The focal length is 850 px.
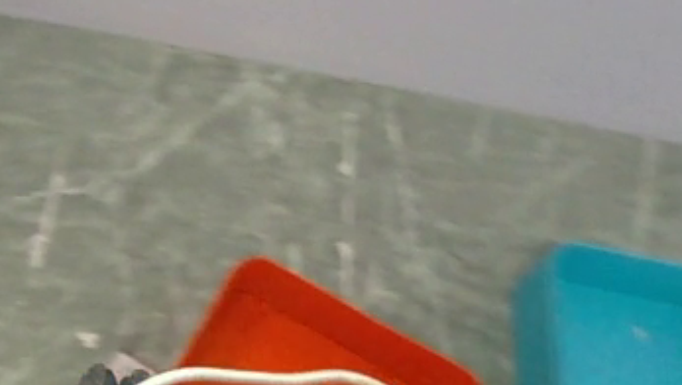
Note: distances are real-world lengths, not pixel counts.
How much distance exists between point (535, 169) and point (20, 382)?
1.490 feet

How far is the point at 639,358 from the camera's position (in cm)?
68.4

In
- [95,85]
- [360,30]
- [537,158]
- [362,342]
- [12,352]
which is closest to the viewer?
[12,352]

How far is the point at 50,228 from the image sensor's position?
0.58 m

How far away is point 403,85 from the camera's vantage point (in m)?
0.76

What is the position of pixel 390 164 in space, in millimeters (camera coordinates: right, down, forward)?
(36, -22, 711)

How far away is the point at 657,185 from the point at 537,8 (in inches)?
7.87

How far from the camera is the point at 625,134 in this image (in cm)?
80.9

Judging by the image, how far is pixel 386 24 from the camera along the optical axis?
70.1 cm

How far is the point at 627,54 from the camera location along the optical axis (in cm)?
73.6

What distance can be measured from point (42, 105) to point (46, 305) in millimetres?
171

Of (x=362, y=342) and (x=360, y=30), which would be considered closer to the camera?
(x=362, y=342)

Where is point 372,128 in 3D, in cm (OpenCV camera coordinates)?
(2.2, -5.1, 72.6)

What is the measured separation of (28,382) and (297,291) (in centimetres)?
19.0

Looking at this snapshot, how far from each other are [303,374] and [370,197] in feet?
0.56

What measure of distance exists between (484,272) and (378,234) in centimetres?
8.6

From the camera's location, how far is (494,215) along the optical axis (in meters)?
0.72

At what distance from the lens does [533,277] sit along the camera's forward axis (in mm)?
658

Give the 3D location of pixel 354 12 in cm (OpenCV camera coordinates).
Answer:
(0.7, -13.7, 68.9)

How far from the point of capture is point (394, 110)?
743mm

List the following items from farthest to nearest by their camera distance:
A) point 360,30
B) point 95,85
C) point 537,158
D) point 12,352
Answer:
point 537,158 > point 360,30 > point 95,85 > point 12,352

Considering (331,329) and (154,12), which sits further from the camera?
(154,12)
